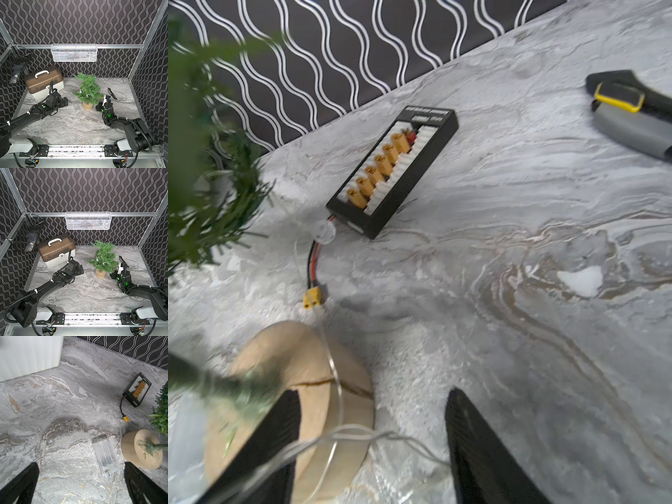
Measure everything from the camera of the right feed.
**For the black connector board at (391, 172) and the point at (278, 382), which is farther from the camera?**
The black connector board at (391, 172).

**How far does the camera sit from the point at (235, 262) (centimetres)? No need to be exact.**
32 centimetres.

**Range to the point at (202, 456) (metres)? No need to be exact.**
0.20 metres.

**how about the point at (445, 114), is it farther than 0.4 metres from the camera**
Nope.

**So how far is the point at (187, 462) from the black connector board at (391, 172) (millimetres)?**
291 millimetres.

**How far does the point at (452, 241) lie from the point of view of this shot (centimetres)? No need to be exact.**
23 centimetres.

